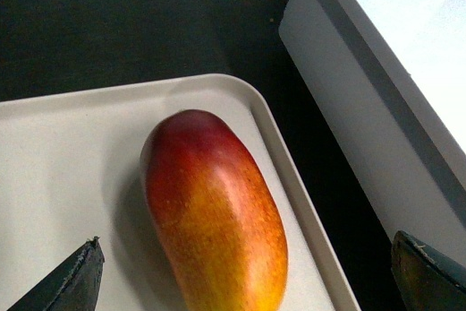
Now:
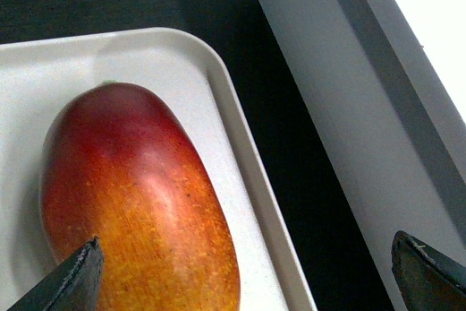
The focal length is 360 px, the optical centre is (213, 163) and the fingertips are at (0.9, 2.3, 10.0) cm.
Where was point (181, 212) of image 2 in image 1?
[245, 190]
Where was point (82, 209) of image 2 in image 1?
[177, 188]
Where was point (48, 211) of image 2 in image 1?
[152, 192]
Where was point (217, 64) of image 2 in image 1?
[258, 98]
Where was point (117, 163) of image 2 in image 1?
[200, 157]
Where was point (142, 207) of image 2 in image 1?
[219, 185]
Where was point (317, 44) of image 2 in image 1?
[336, 80]
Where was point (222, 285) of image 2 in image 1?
[275, 243]
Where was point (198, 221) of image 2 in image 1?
[256, 197]
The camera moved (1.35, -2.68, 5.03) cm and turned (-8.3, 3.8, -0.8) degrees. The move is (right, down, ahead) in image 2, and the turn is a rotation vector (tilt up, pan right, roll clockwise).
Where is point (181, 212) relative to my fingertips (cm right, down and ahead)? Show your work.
Same point in image 1: (245, 190)
Lens distortion: small
Corrected for the turn = (245, 190) rotated by (8.3, -3.8, 0.8) degrees = (221, 138)
Shift in y = 138 − 212 = -74 px
Pixels from centre = 138 − 163 = -25 px
Depth = (focal length × move down − pixels from centre × move ahead) ÷ shift = (360 × (-2.68) − (-25) × 5.03) ÷ (-74) = (-964.8 − (-125.75)) ÷ (-74) = -839.05 ÷ (-74) = 11.3 cm
Right of the camera = (x − centre x) × depth ÷ focal length = (181 − 213) × 11.3 ÷ 360 = -1.0 cm
Down from the camera = (y − centre y) × depth ÷ focal length = (212 − 163) × 11.3 ÷ 360 = 1.5 cm
Offset = (right, down, depth) − fingertips = (-1.0, 1.5, 11.3) − (0.9, 2.3, 10.0) = (-1.9, -0.8, 1.3) cm
Would closing now pinch that exact spot? maybe
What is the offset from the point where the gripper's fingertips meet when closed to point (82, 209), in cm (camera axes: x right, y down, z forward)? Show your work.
Same point in image 1: (177, 188)
Lens distortion: small
Corrected for the turn = (177, 188) rotated by (8.3, -3.8, 0.8) degrees = (153, 135)
Shift in y = 135 − 209 = -74 px
Pixels from centre = 135 − 163 = -28 px
Depth = (focal length × move down − pixels from centre × move ahead) ÷ shift = (360 × (-2.68) − (-28) × 5.03) ÷ (-74) = (-964.8 − (-140.84)) ÷ (-74) = -823.96 ÷ (-74) = 11.1 cm
Right of the camera = (x − centre x) × depth ÷ focal length = (82 − 213) × 11.1 ÷ 360 = -4.0 cm
Down from the camera = (y − centre y) × depth ÷ focal length = (209 − 163) × 11.1 ÷ 360 = 1.4 cm
Offset = (right, down, depth) − fingertips = (-4.0, 1.4, 11.1) − (0.9, 2.3, 10.0) = (-4.9, -0.9, 1.1) cm
Would closing now pinch that exact spot? maybe
